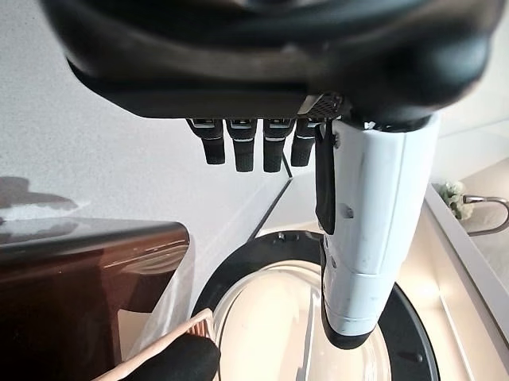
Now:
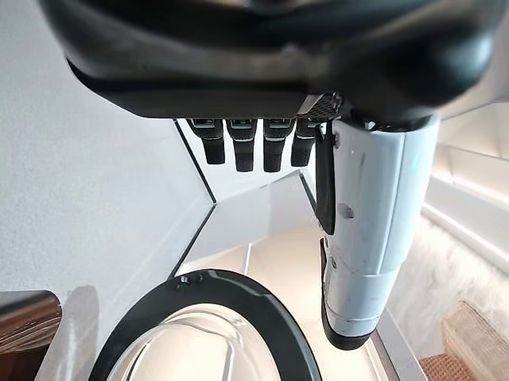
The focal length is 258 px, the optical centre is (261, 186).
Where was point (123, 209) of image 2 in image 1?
[215, 173]
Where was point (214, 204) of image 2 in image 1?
[290, 179]
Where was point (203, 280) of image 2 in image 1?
[299, 239]
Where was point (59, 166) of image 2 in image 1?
[169, 128]
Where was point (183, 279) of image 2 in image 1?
[280, 236]
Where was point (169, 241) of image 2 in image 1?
[250, 207]
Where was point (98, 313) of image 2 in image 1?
[194, 258]
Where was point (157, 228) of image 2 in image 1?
[241, 194]
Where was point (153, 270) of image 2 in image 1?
[237, 230]
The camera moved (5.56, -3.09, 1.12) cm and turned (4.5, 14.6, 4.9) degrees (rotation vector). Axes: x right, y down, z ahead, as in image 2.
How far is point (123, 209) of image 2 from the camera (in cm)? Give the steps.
Match in image 1: (215, 173)
Lens distortion: small
Without the rotation = (215, 173) rotated by (-4.5, -14.6, -4.9) degrees = (142, 200)
Parallax in x = 142 - 123 = 19 px
Pixels from centre = 142 - 261 = -119 px
Depth = (focal length * move right - pixels from centre * move ahead) / parallax = (258 * 5.56 - (-119) * 1.12) / 19 = (1434.48 - (-133.28)) / 19 = 1567.76 / 19 = 82.5 cm
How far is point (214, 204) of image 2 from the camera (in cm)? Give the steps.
Match in image 1: (290, 179)
Lens distortion: small
Without the rotation = (290, 179) rotated by (-4.5, -14.6, -4.9) degrees = (224, 200)
Parallax in x = 224 - 214 = 10 px
Pixels from centre = 224 - 261 = -37 px
Depth = (focal length * move right - pixels from centre * move ahead) / parallax = (258 * 5.56 - (-37) * 1.12) / 10 = (1434.48 - (-41.44)) / 10 = 1475.92 / 10 = 147.6 cm
